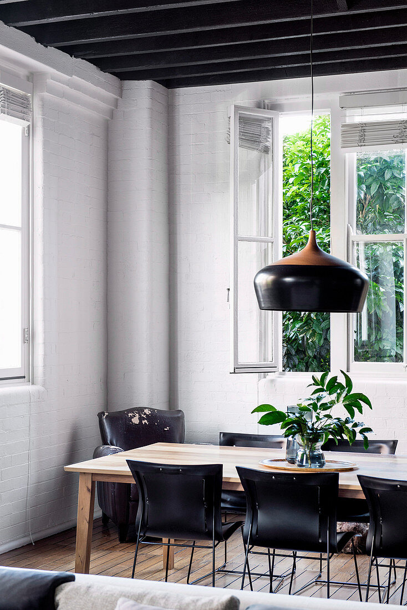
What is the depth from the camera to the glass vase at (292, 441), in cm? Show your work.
Opposite edges: (296, 405), (294, 463)
Physical span parallel to the image plane ≈ 30.6 cm
Span in pixels = sqrt((296 - 294)^2 + (463 - 405)^2) = 58 px
Focal length ≈ 730 px
Distance = focal length * physical span / span in pixels = 730 * 30.6 / 58 = 385.1 cm
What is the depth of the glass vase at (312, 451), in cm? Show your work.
Opposite edges: (307, 434), (307, 468)
Physical span parallel to the image plane ≈ 17.4 cm
Span in pixels = 468 - 434 = 34 px
Distance = focal length * physical span / span in pixels = 730 * 17.4 / 34 = 373.6 cm
